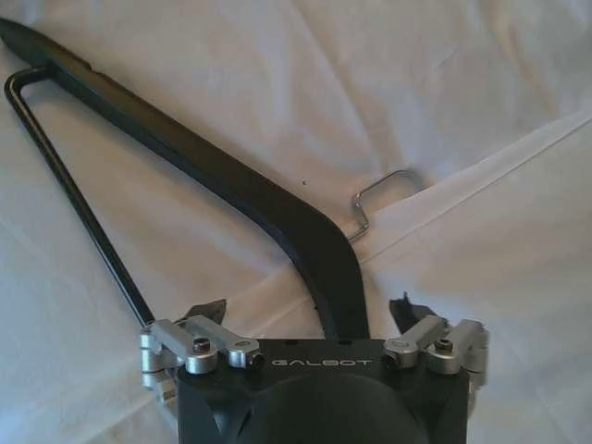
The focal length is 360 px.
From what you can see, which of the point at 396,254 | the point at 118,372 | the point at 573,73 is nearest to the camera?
the point at 118,372

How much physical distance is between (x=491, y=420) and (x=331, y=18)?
301 millimetres

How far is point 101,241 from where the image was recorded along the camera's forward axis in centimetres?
21.2

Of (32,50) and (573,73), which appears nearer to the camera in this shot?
(32,50)

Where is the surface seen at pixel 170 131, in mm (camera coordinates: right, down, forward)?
(-76, -58, 228)

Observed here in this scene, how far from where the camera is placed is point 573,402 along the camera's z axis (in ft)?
0.767

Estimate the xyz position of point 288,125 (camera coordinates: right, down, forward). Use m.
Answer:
(-0.002, -0.070, 0.257)

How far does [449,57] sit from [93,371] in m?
0.343

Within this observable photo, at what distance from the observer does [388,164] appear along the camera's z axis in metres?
0.274

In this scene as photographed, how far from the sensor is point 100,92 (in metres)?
0.221

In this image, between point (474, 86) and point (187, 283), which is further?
point (474, 86)

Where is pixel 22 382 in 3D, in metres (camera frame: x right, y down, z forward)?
(-0.143, 0.084, 0.190)

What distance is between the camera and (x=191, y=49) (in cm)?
24.7

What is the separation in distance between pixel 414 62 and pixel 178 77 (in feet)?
0.606

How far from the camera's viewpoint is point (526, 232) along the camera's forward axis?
262 millimetres

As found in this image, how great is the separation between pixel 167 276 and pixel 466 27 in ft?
1.056

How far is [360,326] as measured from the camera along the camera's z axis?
0.766 feet

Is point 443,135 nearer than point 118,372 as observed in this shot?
No

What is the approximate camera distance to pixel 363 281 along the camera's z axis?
241mm

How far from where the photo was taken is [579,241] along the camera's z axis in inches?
10.38

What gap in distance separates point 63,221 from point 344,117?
0.198m

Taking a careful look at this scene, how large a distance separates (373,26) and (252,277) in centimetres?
21.8

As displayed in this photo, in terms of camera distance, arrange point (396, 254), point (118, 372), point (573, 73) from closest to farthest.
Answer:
point (118, 372), point (396, 254), point (573, 73)
